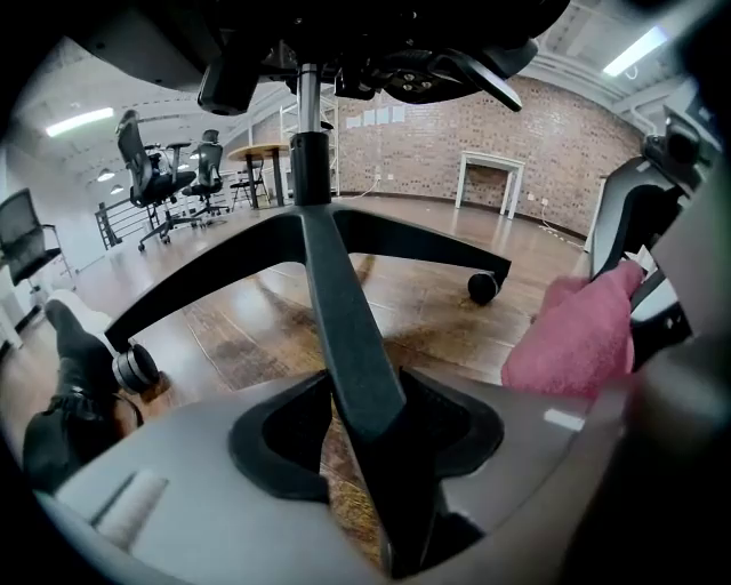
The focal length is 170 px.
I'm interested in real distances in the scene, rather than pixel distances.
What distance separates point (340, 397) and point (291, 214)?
7.49 inches

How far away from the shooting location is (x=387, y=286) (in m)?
0.36

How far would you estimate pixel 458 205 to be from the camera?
215.1 centimetres

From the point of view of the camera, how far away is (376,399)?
0.08m

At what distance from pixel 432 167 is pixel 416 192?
0.51 m

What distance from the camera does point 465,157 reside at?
69.82 inches

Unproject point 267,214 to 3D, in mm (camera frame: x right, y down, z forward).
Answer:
(-931, -696, 1427)

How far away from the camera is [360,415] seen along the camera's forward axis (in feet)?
0.26

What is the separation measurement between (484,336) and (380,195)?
329.7 centimetres

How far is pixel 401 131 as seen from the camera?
7.606 ft

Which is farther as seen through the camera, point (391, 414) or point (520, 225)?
point (520, 225)

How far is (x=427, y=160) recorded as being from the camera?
2.40 meters

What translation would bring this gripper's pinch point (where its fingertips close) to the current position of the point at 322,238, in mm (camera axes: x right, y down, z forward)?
(-47, -98, 38)

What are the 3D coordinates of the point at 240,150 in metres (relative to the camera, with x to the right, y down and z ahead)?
(-1.407, -1.540, 1.353)

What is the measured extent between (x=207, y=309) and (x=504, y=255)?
0.92 m

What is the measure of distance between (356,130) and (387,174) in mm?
1079

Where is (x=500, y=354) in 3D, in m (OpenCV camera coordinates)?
(0.198, 0.099, 0.206)

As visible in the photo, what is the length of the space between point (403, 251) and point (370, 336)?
0.525 feet

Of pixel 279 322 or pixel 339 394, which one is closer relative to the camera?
pixel 339 394

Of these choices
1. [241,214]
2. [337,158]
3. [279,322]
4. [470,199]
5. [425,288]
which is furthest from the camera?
[337,158]

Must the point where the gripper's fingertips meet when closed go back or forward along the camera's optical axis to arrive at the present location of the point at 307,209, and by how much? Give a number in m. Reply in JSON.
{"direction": "forward", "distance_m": 0.079}

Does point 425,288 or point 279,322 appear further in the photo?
point 425,288

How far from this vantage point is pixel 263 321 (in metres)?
0.26

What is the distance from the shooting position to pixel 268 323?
26.0 centimetres

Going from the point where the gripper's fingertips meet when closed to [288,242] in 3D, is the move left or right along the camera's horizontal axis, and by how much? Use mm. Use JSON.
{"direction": "left", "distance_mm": 100}

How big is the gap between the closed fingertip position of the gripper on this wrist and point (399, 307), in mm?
197

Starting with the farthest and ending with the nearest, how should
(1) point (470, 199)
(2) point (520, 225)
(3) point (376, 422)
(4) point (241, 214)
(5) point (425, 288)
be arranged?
1. (1) point (470, 199)
2. (4) point (241, 214)
3. (2) point (520, 225)
4. (5) point (425, 288)
5. (3) point (376, 422)
